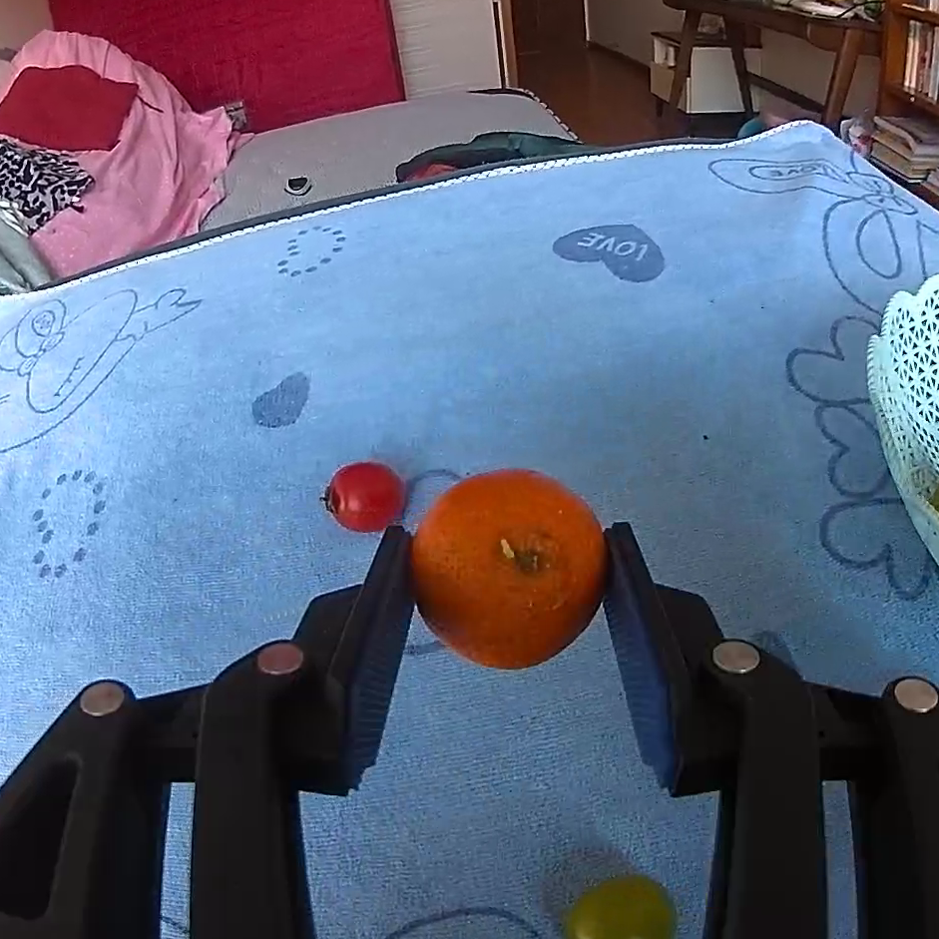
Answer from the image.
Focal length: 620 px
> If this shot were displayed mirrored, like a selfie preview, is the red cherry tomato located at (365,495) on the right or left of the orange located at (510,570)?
Right.
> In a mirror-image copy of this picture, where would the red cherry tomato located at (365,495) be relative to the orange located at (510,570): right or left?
Right.
